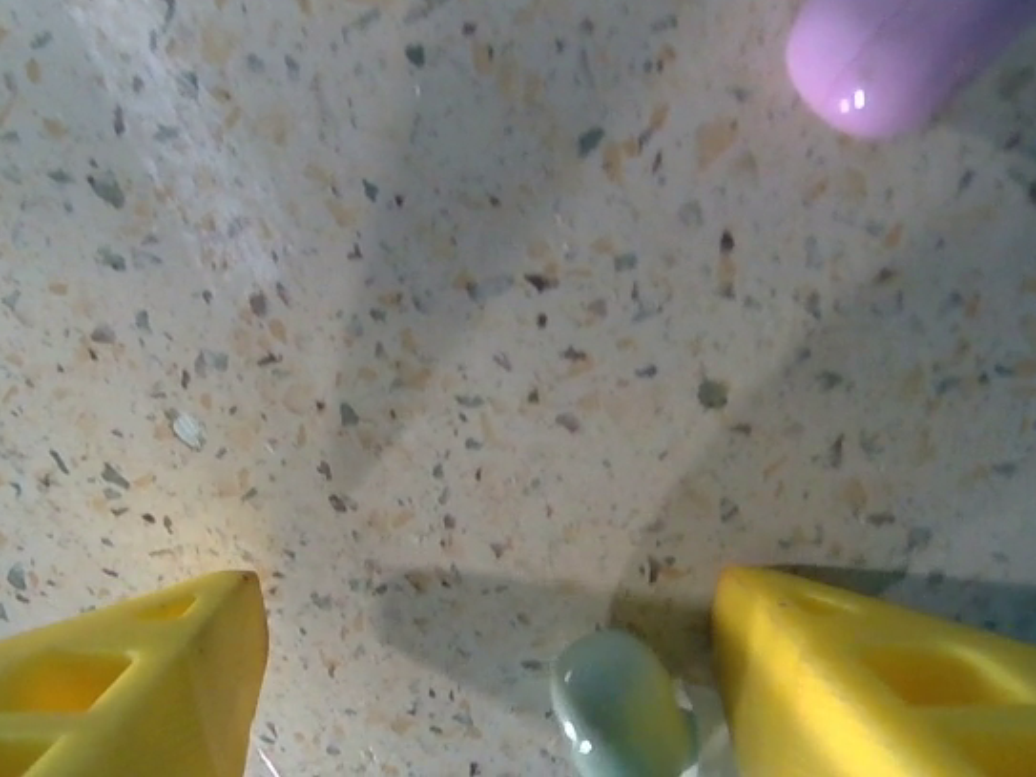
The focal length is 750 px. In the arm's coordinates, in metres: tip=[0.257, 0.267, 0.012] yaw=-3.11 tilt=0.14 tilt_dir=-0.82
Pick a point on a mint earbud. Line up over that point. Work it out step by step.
Mint earbud: at (624, 716)
Spot straight below the gripper: (488, 592)
Error right in the image ≈ 0.017 m
Error up in the image ≈ -0.007 m
Image right, in the arm's axes = (cos(yaw), sin(yaw)) = (cos(-3.11), sin(-3.11)) = (-1.000, -0.032)
Image up, in the arm's axes = (-sin(yaw), cos(yaw)) = (0.032, -1.000)
Move = error right · image right + error up · image up = 0.017 · (-1.000, -0.032) + (-0.007) · (0.032, -1.000) = (-0.017, 0.006) m
New position = tip + move = (0.257, 0.267) + (-0.017, 0.006) = (0.240, 0.273) m
Distance to move = √((-0.017)² + 0.006²) = 0.018 m
Lined up before moving (within 0.02 m)? 0.018 < 0.02, so yes
